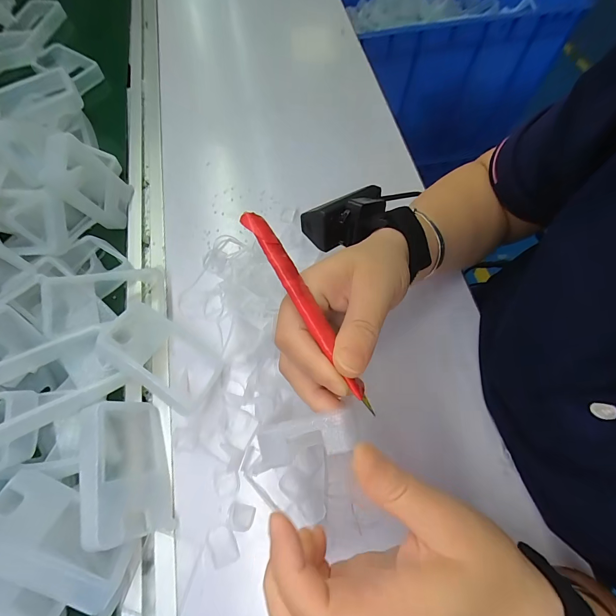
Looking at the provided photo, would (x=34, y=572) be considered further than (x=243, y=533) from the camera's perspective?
No

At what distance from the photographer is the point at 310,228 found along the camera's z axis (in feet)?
0.85

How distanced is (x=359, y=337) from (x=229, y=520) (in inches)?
7.58

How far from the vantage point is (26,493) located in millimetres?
218

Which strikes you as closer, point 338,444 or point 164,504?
point 338,444

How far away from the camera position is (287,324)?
164mm

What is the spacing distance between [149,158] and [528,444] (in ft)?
1.60

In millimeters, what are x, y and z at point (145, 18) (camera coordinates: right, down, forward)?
(-270, -481, 545)

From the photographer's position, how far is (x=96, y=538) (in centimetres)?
20.3

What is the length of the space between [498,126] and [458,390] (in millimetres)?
907

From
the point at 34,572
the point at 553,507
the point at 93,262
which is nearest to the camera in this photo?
the point at 34,572

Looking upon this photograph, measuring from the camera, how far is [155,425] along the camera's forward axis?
0.886 feet

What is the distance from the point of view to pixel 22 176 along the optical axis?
0.30m

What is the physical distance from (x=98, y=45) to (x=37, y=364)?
61.2cm

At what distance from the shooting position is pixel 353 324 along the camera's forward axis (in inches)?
6.48

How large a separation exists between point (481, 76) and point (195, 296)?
0.82m

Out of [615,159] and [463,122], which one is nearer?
[615,159]

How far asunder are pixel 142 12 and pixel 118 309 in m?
0.54

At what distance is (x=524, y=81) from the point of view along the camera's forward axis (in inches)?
30.45

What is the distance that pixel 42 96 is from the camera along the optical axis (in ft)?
1.33

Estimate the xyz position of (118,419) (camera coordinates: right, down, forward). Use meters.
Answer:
(-0.144, 0.084, 0.249)

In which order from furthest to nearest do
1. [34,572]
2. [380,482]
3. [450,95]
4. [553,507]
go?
[450,95]
[553,507]
[34,572]
[380,482]

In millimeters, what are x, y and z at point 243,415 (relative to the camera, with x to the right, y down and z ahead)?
(-55, 92, 282)
